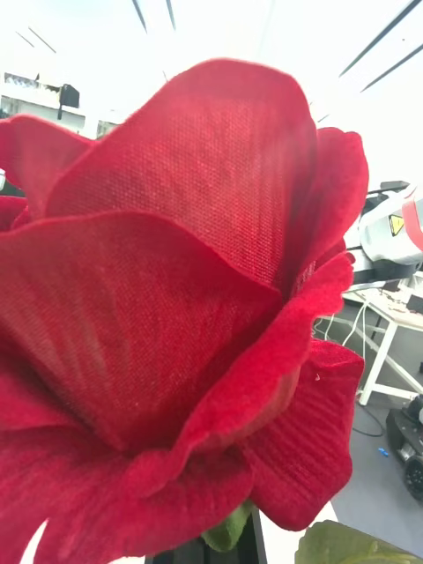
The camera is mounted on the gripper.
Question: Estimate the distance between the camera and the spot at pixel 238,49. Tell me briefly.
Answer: About 3.88 m from the camera.

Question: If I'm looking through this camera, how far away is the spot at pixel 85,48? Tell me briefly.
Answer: It's about 4.72 m away.

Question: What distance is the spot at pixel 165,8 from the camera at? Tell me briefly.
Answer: That's 3.46 m.

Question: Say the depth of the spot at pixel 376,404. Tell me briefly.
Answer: 2.64 m.

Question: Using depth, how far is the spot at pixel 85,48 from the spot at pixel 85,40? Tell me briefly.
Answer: ~0.20 m

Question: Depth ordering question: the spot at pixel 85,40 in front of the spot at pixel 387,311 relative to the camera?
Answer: No

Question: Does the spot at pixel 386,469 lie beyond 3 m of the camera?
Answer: No

